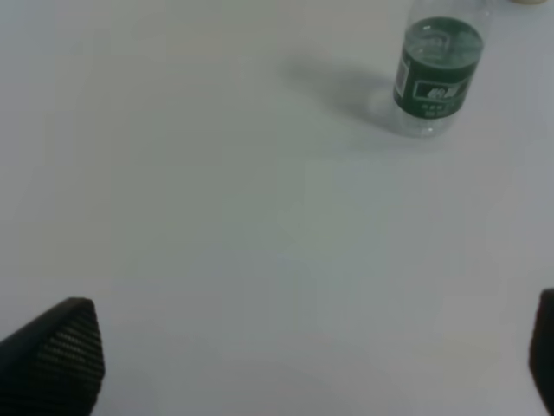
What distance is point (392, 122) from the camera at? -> 44.1 cm
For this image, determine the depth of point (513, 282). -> 35.7 cm
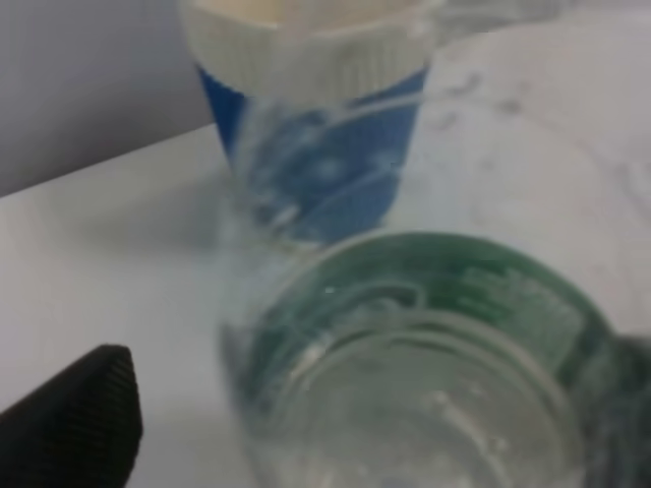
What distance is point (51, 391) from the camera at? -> 10.2 cm
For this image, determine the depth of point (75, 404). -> 10.3 cm
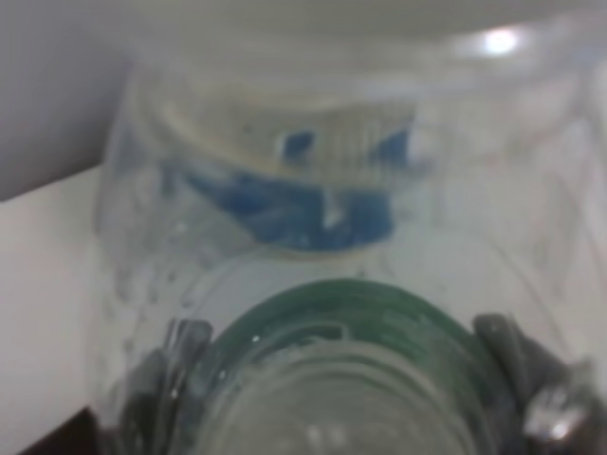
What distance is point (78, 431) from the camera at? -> 8.2 cm
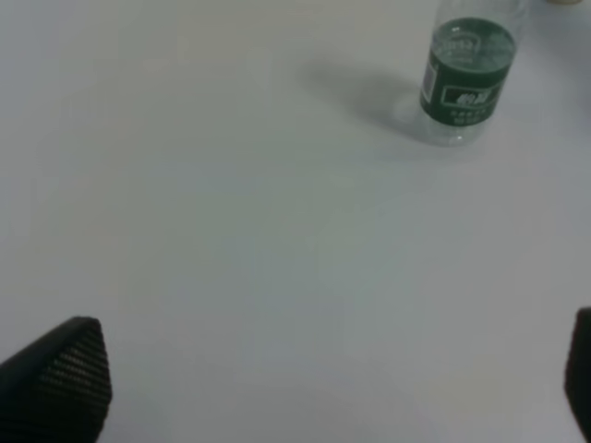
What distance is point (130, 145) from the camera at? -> 47.0 cm
